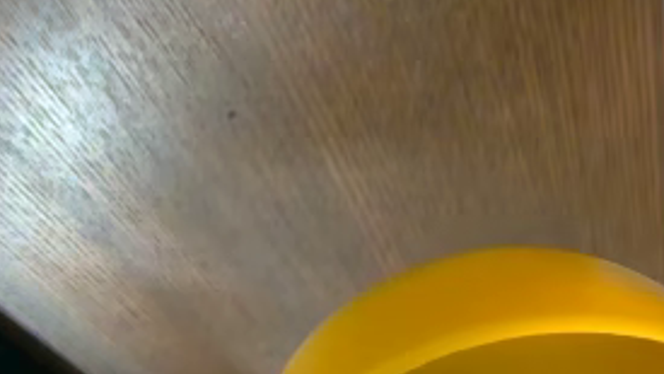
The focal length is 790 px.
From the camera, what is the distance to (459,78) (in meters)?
0.235

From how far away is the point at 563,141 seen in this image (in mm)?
260

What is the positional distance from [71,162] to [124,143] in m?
0.019

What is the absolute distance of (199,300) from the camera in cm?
30.4

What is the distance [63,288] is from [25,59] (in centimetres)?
10.9

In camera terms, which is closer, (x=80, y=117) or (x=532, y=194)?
(x=80, y=117)

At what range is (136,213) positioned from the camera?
26.2 cm

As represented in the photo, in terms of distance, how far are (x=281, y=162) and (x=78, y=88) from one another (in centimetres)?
6.8

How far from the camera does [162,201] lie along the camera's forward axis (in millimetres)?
260

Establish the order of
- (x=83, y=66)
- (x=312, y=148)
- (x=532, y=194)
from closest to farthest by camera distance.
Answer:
1. (x=83, y=66)
2. (x=312, y=148)
3. (x=532, y=194)

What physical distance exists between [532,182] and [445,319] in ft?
0.643

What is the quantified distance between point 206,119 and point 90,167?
0.042 meters

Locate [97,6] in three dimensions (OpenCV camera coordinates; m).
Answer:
(-0.062, -0.047, 0.201)

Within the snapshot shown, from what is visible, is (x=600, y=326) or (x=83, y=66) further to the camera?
(x=83, y=66)

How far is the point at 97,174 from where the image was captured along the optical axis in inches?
9.70

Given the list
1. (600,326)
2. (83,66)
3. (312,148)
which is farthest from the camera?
(312,148)

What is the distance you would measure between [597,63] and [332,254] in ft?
0.372

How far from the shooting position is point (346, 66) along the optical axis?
0.226 metres

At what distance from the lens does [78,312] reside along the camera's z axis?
0.300 m

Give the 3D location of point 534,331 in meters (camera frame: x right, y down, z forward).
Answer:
(0.021, 0.015, 0.083)

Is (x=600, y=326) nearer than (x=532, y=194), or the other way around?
(x=600, y=326)

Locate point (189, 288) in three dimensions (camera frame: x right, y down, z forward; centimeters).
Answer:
(-5.5, 3.9, 29.7)

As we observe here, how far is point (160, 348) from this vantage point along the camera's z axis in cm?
32.6
